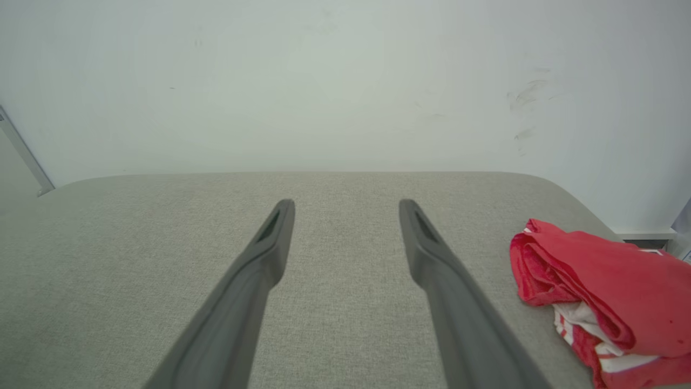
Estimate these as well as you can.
**Question:** From the camera, how far is the surface at (240, 87) (millimeters)? Reply in plain English.
**Answer:** 635 millimetres.

**Question:** is the surface at (191, 62) further away than 1000 millimetres from cam
Return a boolean.
**Answer:** false

**Question:** the depth at the garment at (604, 294) (millimeters)? Reply in plain English.
**Answer:** That's 221 millimetres.

**Question:** In the actual world, the garment at (604, 294) is how far from the surface at (440, 27) (millimeters)? Reply in plain English.
**Answer:** Somewhere around 526 millimetres.

**Question:** distance from the surface at (288, 125) to the surface at (574, 372) (millimeters)? Reply in plain English.
**Answer:** About 655 millimetres, straight-line.

**Question:** Could you estimate how far the surface at (574, 372) is from the camera (millimeters)? Reply in plain English.
**Answer:** I'd estimate 211 millimetres.

**Question:** I want to know how far the surface at (259, 42) is from the camera. [millimeters] Reply in plain English.
**Answer:** 582 millimetres, roughly.

**Question:** Now determine: the surface at (81, 358) or the surface at (288, 125), which is farther from the camera? Reply in plain English.
**Answer:** The surface at (288, 125) sits farther back.

